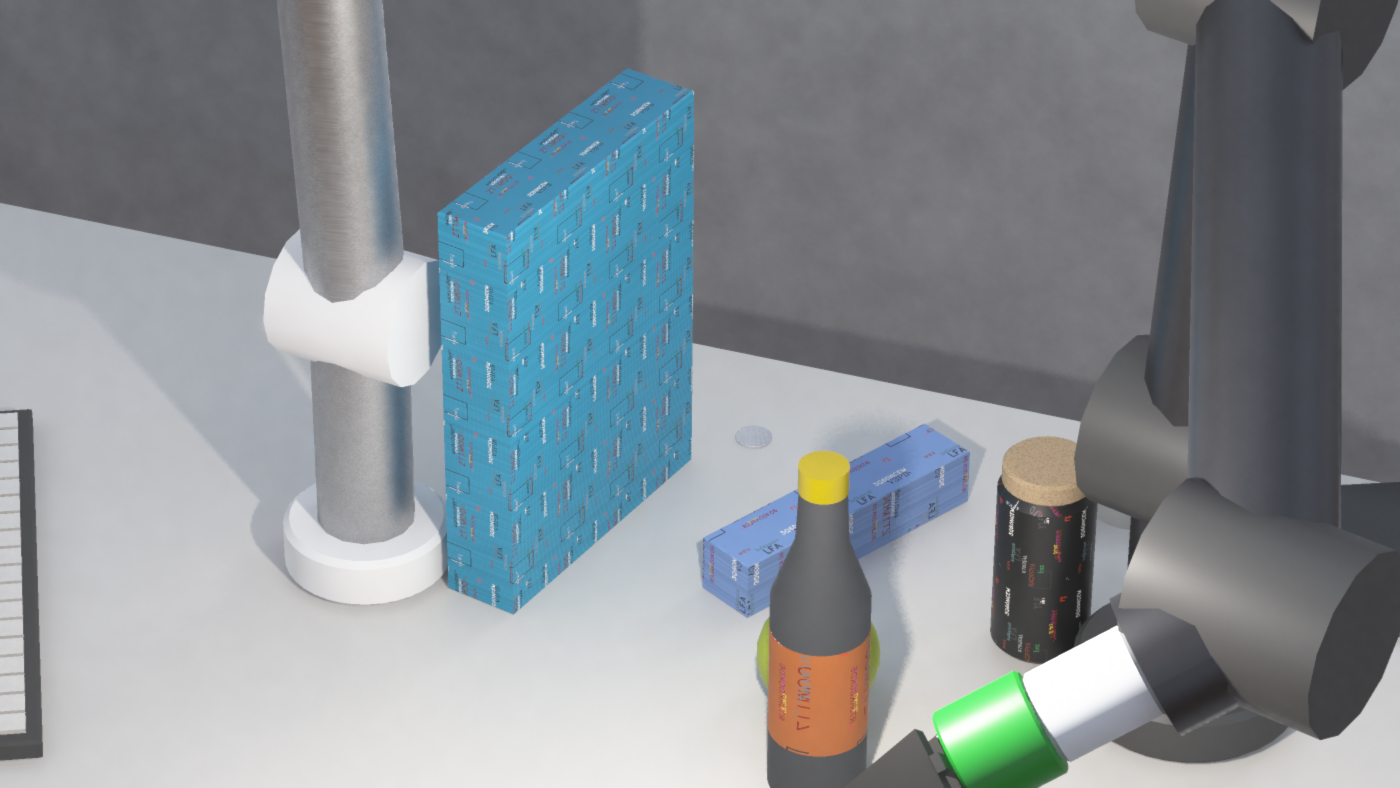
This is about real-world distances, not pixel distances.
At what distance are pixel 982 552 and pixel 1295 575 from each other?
2.056 feet

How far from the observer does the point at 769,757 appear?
2.982 m

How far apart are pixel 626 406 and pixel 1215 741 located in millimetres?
446

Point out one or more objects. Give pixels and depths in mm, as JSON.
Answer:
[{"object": "coin", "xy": [753, 437], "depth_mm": 3292}]

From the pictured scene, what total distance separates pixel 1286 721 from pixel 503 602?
68.3 cm

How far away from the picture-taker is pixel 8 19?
3891 mm

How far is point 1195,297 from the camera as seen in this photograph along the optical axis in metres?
2.708

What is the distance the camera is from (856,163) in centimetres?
369.2

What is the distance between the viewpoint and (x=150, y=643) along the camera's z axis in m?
3.107

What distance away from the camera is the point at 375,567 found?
3.121 metres

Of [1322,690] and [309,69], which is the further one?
[309,69]

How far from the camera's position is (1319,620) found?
8.408 feet

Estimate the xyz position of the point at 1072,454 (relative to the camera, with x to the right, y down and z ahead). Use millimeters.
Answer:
(228, 37, 3044)

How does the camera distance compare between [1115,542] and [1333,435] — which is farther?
[1115,542]

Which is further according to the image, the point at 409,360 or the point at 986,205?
the point at 986,205

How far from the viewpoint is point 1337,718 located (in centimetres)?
261.7

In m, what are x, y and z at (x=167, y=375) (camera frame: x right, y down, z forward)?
(-0.360, -0.013, 3.352)

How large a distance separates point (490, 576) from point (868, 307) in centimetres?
70.8
